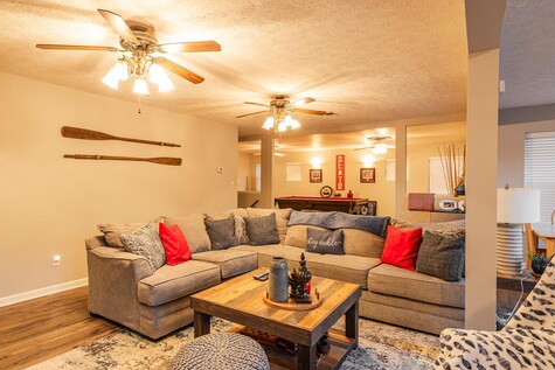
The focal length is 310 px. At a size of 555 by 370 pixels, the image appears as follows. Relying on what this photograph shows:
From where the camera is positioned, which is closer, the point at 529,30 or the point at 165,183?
the point at 529,30

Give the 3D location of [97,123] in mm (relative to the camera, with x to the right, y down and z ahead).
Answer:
(-2397, -817, 3992)

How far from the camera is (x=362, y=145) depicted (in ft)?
29.3

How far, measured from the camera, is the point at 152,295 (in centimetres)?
240

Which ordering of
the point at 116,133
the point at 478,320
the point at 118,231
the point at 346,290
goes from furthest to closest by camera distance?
the point at 116,133, the point at 118,231, the point at 346,290, the point at 478,320

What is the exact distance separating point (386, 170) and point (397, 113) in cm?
416

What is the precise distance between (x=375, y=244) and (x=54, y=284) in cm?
379

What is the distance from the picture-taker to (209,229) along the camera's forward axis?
12.6ft

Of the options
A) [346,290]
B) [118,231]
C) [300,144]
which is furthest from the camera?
[300,144]

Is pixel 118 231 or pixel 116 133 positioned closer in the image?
pixel 118 231

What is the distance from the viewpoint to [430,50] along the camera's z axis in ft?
9.36

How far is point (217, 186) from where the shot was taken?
19.8 feet

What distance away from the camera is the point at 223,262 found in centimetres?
319

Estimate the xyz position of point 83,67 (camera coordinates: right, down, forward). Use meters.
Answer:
(-1.97, -1.19, 3.04)

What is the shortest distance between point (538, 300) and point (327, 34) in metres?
2.13

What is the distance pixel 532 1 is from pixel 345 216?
8.30 ft

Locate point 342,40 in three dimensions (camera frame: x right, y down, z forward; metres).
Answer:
(0.51, -1.17, 2.63)

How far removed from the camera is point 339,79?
11.9 ft

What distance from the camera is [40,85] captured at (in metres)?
3.43

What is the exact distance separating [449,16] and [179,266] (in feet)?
9.62

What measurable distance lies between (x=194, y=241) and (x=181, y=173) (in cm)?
198

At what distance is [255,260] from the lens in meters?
3.66

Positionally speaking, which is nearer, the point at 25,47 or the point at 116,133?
the point at 25,47
